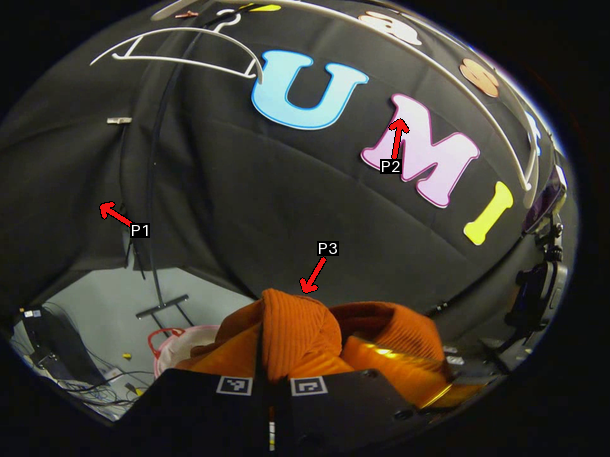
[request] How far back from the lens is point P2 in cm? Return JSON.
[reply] {"result_cm": 42}
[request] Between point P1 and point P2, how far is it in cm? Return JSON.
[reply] {"result_cm": 116}
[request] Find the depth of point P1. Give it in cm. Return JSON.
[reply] {"result_cm": 55}
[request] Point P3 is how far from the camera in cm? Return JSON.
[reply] {"result_cm": 75}
